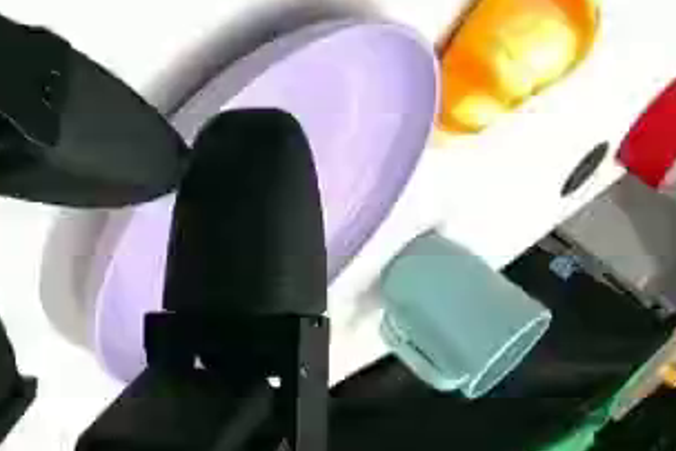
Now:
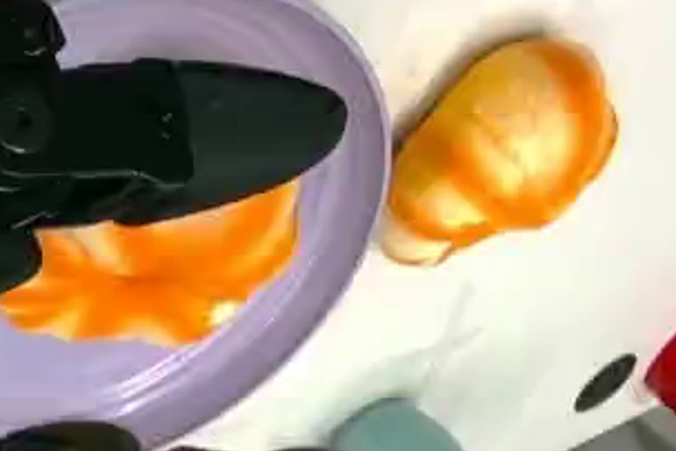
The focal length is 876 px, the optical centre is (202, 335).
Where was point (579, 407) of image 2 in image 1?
[564, 193]
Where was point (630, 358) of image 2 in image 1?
[603, 145]
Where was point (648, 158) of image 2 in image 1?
[616, 2]
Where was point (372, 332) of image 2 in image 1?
[411, 194]
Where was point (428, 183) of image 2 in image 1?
[459, 93]
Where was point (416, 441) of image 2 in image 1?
[450, 266]
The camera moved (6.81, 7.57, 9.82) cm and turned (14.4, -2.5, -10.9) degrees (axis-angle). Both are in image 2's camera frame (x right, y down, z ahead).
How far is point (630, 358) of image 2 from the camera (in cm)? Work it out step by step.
Same point in image 1: (603, 145)
Lens distortion: small
Corrected for the turn = (603, 145) rotated by (-14.4, 2.5, 10.9) degrees = (653, 448)
Disparity in y = 448 − 358 = 90 px
Pixels from centre = 448 − 335 = 113 px
Depth = (focal length × move down − pixels from centre × move ahead) ÷ disparity = (876 × 7.57 − 113 × 9.82) ÷ 90 = (6631.32 − 1109.66) ÷ 90 = 5521.66 ÷ 90 = 61.4 cm
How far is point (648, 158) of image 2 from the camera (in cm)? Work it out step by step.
Same point in image 1: (616, 2)
Lens distortion: small
Corrected for the turn = (616, 2) rotated by (-14.4, 2.5, 10.9) degrees = (676, 314)
Disparity in y = 314 − 158 = 156 px
Pixels from centre = 314 − 335 = -21 px
Depth = (focal length × move down − pixels from centre × move ahead) ÷ disparity = (876 × 7.57 − (-21) × 9.82) ÷ 156 = (6631.32 − (-206.22)) ÷ 156 = 6837.54 ÷ 156 = 43.8 cm
